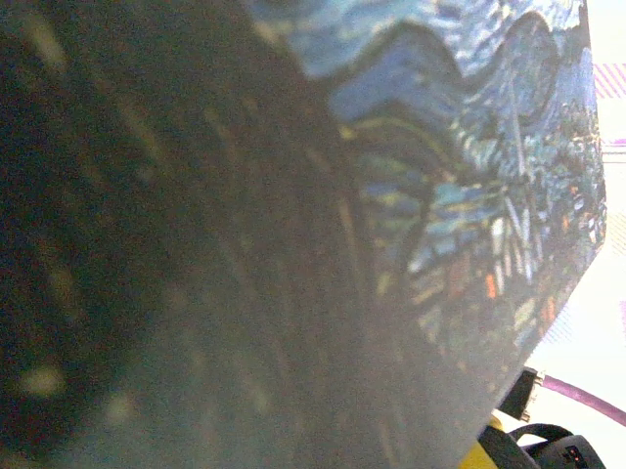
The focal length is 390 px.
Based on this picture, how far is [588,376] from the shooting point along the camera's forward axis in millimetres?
697

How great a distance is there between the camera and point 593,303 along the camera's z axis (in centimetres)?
72.5

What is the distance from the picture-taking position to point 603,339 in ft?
2.32

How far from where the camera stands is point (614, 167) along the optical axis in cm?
78.4

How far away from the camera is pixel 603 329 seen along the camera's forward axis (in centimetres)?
71.1

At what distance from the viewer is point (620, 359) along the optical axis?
693 mm

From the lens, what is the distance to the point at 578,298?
2.404 ft

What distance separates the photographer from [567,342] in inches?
28.24
